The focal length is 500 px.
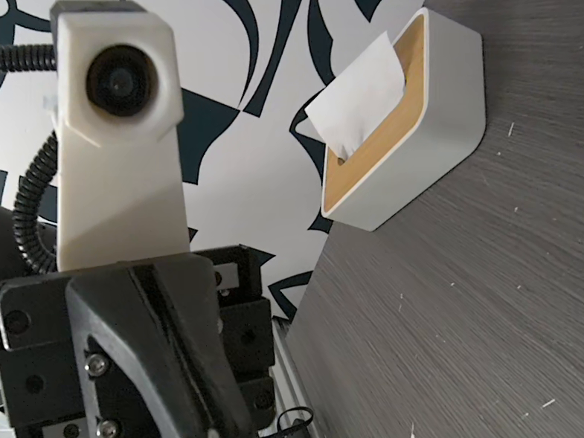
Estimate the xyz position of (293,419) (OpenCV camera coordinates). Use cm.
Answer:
(0.0, 24.2, 61.7)

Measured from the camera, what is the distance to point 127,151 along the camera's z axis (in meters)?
0.161

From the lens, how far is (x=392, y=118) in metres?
0.497

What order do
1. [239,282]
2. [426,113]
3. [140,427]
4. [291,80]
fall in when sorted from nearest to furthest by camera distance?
[140,427], [239,282], [426,113], [291,80]

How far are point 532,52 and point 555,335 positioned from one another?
0.719 feet

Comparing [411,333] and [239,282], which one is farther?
[411,333]

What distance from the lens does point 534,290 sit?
36.2 centimetres

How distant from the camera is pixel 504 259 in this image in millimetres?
396

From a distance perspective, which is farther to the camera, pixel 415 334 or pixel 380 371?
pixel 380 371

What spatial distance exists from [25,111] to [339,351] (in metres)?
0.477

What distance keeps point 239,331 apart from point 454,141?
1.056ft

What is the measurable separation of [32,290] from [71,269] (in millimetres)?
15

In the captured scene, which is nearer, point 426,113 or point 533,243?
point 533,243

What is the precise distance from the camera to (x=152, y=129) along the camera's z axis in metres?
0.161

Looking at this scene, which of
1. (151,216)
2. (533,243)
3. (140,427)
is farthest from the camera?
(533,243)

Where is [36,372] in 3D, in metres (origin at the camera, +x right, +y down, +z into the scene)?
(-0.091, 0.051, 0.161)

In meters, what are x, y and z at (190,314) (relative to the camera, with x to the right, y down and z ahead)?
(-0.031, 0.027, 0.142)

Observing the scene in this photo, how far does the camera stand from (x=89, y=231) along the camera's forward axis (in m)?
0.164

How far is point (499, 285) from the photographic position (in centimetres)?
39.0

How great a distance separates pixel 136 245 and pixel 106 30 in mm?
63

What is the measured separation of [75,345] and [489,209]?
0.356m

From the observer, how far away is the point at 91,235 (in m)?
0.164

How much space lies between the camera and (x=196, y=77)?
67.1 cm
